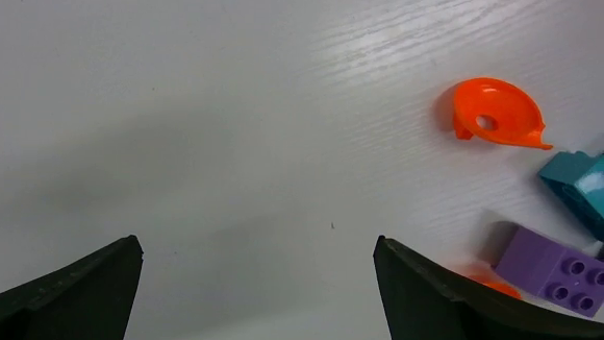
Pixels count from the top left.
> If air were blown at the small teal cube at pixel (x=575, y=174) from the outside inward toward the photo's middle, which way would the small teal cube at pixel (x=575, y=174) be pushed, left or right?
left
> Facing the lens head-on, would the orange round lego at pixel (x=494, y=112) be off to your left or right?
left
